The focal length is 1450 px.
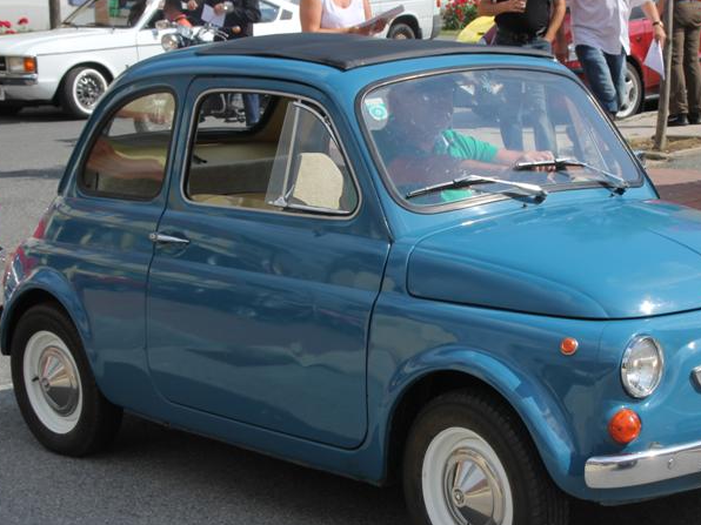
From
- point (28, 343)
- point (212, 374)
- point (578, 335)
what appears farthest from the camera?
point (28, 343)

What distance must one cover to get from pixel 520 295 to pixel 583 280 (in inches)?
7.7

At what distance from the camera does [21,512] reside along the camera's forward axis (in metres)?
5.41

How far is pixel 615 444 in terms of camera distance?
13.5 ft

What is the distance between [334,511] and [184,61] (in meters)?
1.83

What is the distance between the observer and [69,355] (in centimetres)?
595

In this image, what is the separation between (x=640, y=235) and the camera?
4677 millimetres

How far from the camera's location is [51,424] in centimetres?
615

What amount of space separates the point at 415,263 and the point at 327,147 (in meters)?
0.64

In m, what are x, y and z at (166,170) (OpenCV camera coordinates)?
(-0.70, -0.35, 5.59)

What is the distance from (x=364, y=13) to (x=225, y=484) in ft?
16.9

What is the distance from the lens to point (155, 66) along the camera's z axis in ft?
19.0

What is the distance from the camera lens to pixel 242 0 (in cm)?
1422

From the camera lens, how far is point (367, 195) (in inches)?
190

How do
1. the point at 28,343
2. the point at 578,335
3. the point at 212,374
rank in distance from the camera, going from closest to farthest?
the point at 578,335 → the point at 212,374 → the point at 28,343

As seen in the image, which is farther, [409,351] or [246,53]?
[246,53]

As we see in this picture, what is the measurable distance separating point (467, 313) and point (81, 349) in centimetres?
204

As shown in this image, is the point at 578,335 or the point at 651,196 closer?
the point at 578,335

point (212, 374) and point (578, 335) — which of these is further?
point (212, 374)

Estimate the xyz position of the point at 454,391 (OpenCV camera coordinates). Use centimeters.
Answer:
(32, 40, 446)

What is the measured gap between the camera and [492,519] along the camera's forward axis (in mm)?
4407

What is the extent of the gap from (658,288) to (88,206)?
2557 mm

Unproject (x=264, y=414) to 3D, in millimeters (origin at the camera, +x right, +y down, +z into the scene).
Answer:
(-301, 530, 5075)
